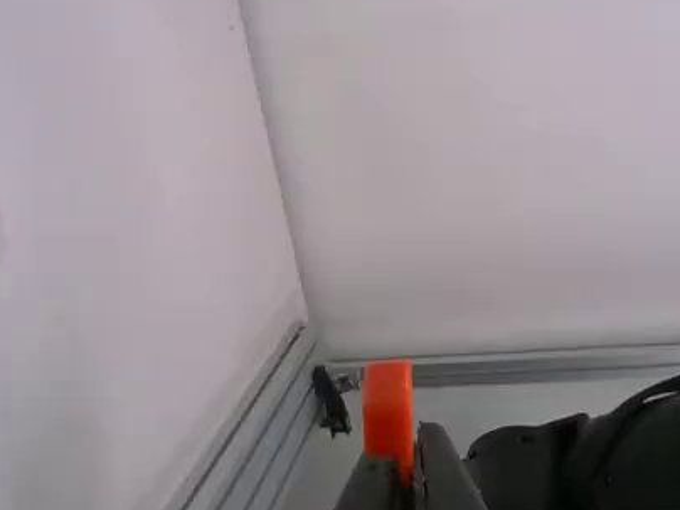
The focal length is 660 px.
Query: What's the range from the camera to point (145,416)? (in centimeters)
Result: 61.1 cm or so.
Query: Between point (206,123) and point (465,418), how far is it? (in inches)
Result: roughly 21.6 in
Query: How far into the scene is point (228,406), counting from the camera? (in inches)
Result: Approximately 29.7 in.
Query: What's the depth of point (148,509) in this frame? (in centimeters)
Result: Around 60.7 cm.
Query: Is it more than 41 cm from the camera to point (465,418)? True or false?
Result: True.
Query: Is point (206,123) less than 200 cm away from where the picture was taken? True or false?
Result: True.
